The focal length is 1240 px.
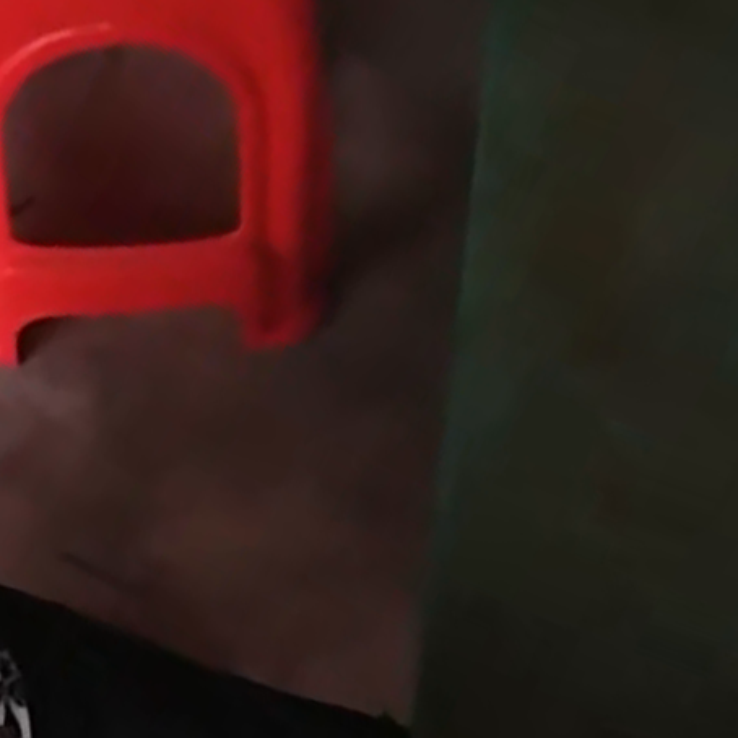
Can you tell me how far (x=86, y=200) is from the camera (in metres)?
1.277

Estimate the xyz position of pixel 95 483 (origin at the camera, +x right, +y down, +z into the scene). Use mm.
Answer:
(-245, 102, 1091)

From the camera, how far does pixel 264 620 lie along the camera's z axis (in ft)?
3.422

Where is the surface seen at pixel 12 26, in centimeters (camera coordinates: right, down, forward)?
(-24.3, -23.4, 82.7)

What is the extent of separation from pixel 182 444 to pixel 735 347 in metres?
0.662

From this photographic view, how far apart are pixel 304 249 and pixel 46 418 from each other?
281mm

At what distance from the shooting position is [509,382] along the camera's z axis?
490mm

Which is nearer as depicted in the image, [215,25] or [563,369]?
[563,369]

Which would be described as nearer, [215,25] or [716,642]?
[716,642]

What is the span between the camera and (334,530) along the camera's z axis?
106.6 centimetres

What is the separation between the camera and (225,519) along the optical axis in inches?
42.67

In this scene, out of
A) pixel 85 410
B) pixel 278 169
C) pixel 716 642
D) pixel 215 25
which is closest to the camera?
pixel 716 642

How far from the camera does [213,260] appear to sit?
1008 millimetres

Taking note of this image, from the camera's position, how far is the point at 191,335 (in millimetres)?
1129

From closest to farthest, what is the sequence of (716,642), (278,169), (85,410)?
(716,642), (278,169), (85,410)

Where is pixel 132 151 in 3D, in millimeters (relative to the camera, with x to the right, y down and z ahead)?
(-236, -217, 1222)

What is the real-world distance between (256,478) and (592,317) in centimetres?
60.9

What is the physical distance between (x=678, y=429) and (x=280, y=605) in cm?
59.8

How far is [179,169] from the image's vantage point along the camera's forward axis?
1.194 meters

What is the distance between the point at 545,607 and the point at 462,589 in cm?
3.1

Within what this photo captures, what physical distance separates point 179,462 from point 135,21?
0.398 m

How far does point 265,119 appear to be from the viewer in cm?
94.0

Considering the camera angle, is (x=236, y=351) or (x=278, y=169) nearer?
(x=278, y=169)
